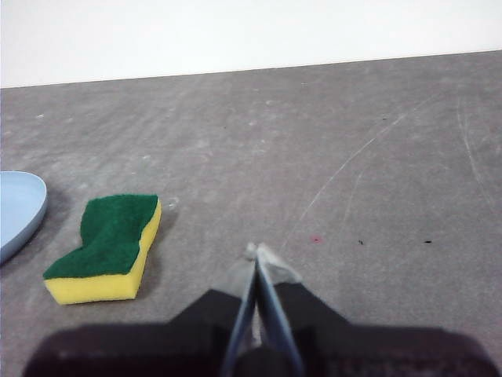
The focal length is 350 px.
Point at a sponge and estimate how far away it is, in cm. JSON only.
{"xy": [103, 270], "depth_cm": 26.1}
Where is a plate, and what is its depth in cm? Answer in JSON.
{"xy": [23, 190], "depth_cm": 40.3}
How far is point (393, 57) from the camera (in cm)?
72.3
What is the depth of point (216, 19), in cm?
72.4
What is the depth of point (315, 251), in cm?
29.8
